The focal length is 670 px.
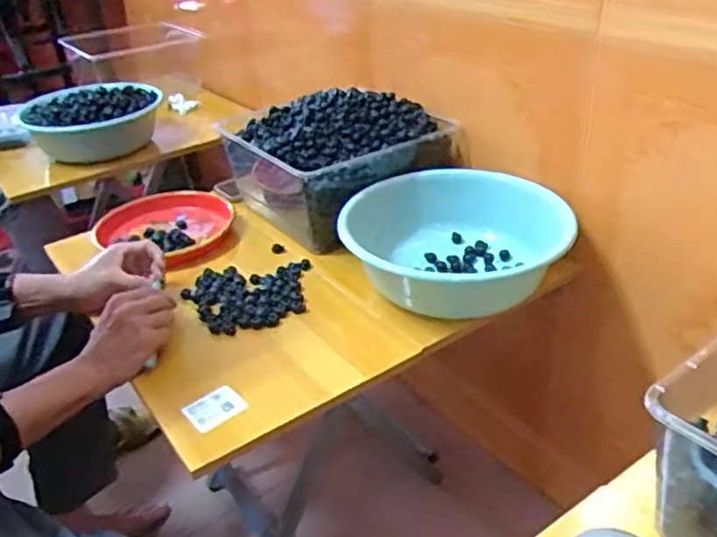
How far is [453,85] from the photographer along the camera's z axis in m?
1.136

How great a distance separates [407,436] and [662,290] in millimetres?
520

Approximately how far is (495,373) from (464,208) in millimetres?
320

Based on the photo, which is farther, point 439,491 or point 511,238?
point 439,491

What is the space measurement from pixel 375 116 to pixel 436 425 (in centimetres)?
54.0

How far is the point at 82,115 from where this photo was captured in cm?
146.1

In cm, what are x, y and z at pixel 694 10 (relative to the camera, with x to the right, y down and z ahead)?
(35.2, -27.0, 70.4)

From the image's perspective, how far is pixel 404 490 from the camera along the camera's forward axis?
117.9cm

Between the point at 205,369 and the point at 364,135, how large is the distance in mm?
444

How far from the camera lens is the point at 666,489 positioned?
0.548 m

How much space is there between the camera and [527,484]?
1176mm

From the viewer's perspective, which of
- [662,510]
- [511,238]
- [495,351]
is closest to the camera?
[662,510]

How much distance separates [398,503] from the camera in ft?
3.863

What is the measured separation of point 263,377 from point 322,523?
1.492 ft

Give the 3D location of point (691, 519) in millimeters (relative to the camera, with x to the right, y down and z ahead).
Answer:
(267, 202, 541)

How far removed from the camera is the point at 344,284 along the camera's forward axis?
99.7 centimetres

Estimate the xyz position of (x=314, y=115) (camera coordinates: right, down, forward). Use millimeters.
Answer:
(-72, -254, 1105)

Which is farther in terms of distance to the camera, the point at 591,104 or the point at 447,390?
the point at 447,390

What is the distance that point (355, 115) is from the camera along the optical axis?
1.080 m

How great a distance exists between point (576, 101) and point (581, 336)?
41.7cm

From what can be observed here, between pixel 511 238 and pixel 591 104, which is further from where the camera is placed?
pixel 511 238

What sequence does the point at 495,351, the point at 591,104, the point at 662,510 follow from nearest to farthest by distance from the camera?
the point at 662,510
the point at 591,104
the point at 495,351

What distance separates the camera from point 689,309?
0.813 m
